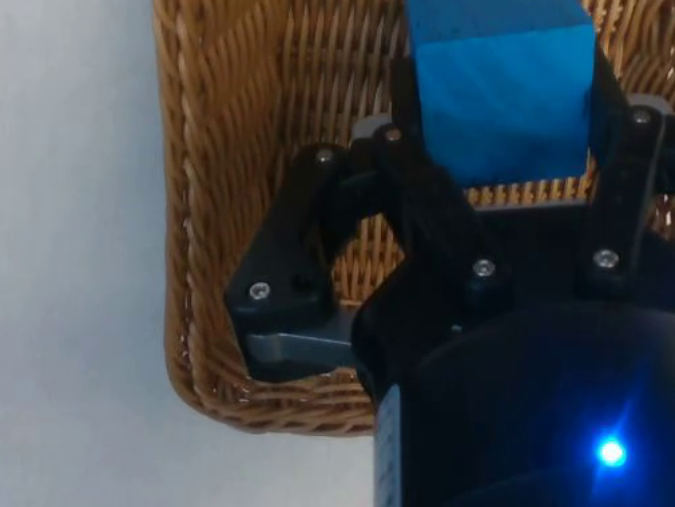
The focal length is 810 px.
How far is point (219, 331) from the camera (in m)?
0.314
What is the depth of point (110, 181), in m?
0.339
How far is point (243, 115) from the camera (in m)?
0.278
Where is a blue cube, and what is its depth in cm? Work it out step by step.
Location: (501, 43)
Endpoints: (419, 89), (593, 68)
Size in the image = √((593 − 419)² + (89 − 68)²) = 175 px
True size ≈ 4.3 cm
Depth = focal length × true size ÷ size in the image = 810 × 4.3 ÷ 175 = 19.9 cm
